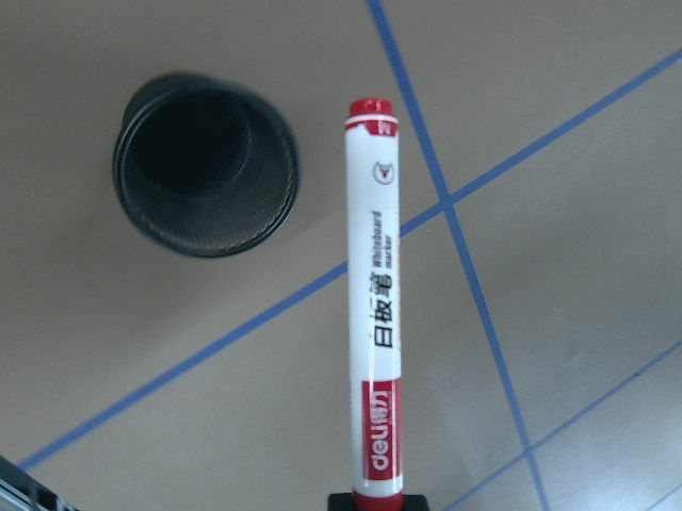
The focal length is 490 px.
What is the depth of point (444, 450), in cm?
59.4
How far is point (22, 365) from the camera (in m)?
0.363
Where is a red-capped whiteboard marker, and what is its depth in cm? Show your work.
Location: (370, 125)
Edges: (350, 304), (399, 304)
Size in the image = 399 - 350 = 49 px
True size ~ 1.4 cm
Distance = focal length * true size / size in the image = 490 * 1.4 / 49 = 14.0 cm
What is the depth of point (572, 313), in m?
0.568
